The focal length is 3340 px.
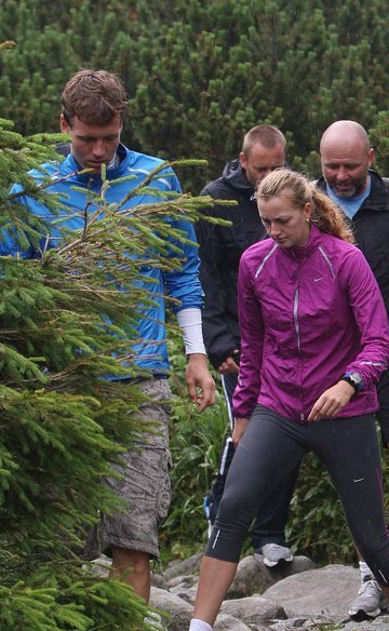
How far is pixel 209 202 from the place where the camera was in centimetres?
1106

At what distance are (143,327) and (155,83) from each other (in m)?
16.3

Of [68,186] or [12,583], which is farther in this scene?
[68,186]

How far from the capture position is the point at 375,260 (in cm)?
1724

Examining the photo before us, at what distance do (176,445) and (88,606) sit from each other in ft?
46.4

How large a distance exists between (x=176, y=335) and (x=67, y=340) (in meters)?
2.78

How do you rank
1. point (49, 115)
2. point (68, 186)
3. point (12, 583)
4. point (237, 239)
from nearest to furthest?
1. point (12, 583)
2. point (68, 186)
3. point (237, 239)
4. point (49, 115)

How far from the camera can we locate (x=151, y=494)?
12.7 m

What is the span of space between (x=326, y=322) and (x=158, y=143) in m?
14.7

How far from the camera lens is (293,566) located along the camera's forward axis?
21.1m

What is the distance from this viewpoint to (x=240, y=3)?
30.2 m

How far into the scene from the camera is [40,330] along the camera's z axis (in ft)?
34.3

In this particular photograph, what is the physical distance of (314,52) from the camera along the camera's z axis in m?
29.4

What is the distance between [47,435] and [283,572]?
11139 mm

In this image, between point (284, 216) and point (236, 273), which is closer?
point (284, 216)

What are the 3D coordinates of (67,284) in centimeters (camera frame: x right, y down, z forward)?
(-41, -10, 1089)

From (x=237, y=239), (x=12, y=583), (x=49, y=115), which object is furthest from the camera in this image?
(x=49, y=115)

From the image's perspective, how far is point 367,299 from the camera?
14064mm

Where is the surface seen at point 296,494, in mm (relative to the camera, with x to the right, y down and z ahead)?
(684, 1198, 22369)

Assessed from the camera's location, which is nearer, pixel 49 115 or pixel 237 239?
pixel 237 239

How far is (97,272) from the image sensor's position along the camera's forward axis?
1112cm

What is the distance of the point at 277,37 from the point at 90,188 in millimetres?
17899

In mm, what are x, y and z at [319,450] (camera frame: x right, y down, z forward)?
(530, 571, 14169)
